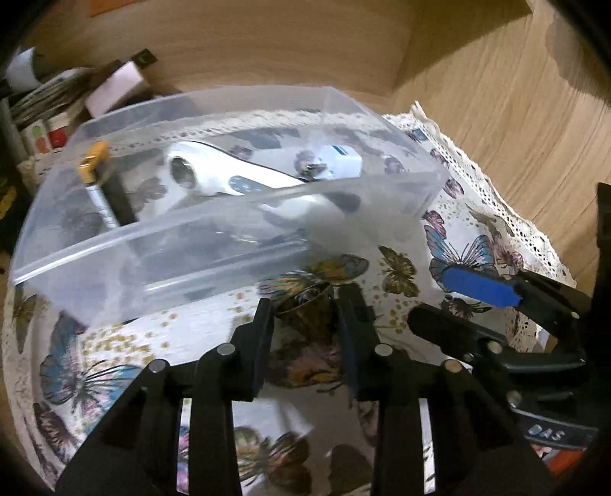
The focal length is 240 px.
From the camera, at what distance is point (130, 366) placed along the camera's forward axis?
0.091 m

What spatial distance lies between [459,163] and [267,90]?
302mm

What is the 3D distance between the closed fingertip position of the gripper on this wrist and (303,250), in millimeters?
33

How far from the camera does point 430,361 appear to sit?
0.127 meters

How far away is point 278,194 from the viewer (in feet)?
0.283

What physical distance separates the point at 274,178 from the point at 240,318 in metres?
0.093

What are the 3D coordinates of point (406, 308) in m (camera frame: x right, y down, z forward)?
(0.070, 0.043, 0.149)

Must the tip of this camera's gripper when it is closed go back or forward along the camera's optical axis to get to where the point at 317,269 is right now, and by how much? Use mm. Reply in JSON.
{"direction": "forward", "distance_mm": 23}

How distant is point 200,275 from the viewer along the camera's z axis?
0.349 ft

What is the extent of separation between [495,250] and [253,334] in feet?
0.866

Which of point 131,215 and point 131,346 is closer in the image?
point 131,346

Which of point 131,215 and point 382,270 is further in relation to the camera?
point 382,270

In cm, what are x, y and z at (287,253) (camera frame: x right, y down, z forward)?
(-1.0, 0.3, 12.8)

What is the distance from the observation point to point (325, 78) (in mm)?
315

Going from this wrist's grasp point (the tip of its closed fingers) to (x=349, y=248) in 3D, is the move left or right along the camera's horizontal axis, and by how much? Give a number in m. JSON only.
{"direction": "right", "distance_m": 0.031}

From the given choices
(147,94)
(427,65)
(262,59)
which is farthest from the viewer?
(427,65)

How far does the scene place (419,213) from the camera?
0.166 metres

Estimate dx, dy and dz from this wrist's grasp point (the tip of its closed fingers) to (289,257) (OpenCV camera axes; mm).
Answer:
(-9, -29, 2)

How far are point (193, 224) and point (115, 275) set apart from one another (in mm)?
44

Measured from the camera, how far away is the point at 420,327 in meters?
0.104

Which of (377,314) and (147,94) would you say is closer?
(377,314)

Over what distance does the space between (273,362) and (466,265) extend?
190 mm

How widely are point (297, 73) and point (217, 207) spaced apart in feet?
1.095

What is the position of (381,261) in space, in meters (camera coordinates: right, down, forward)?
(0.057, 0.011, 0.170)

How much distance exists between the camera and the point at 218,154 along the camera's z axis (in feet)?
0.503

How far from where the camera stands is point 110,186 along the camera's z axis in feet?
0.291

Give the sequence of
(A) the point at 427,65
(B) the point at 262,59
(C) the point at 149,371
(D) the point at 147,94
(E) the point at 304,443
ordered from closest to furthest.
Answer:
(C) the point at 149,371, (E) the point at 304,443, (D) the point at 147,94, (B) the point at 262,59, (A) the point at 427,65
